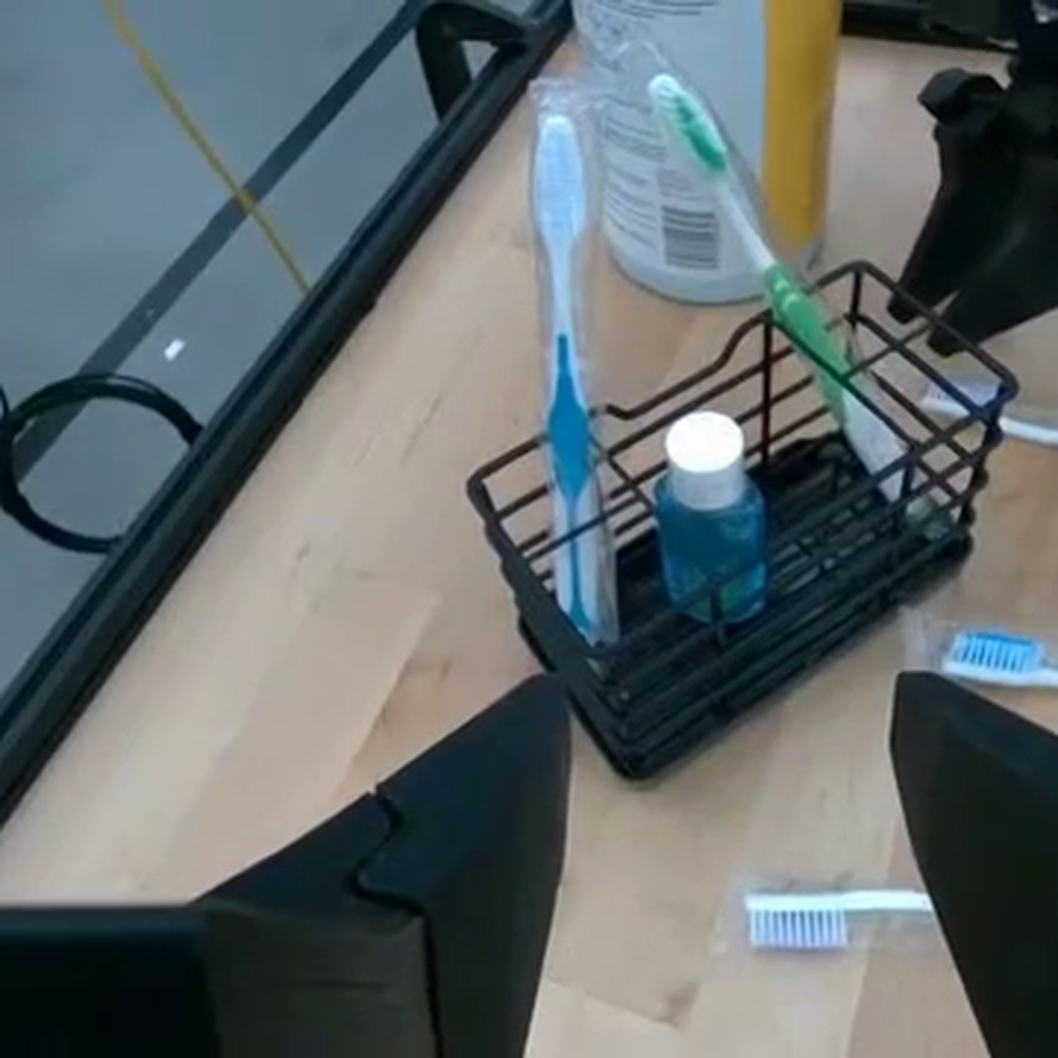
<question>Horizontally speaking, does the small blue bottle need to move left or right to be in the middle of the image?</question>
<answer>Left.</answer>
<question>Is the green-handled toothbrush at (x=765, y=251) sitting left or right of the blue-handled toothbrush at (x=568, y=383) in the photo?</question>
<answer>Right.</answer>
<question>Is a gripper opening of 6 centimeters too small to fit around the small blue bottle?</question>
<answer>No.</answer>
